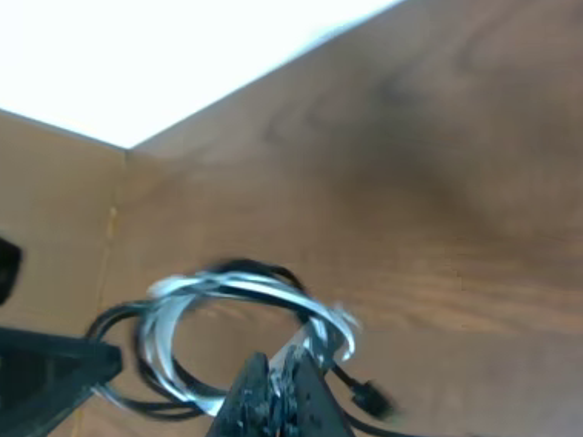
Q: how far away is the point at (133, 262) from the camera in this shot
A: 36.5 inches
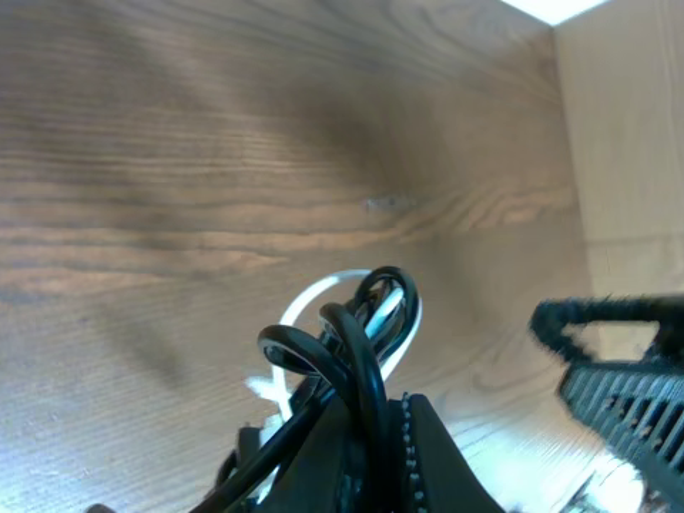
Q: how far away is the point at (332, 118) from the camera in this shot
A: 18.2 inches
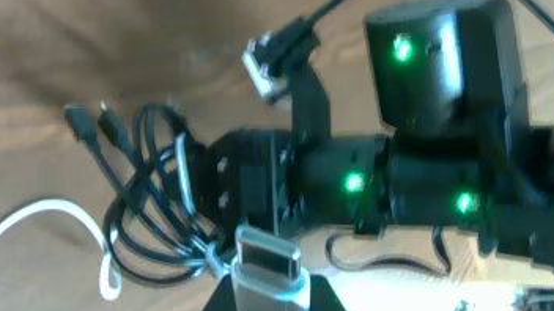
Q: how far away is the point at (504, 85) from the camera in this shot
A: 9.0 inches
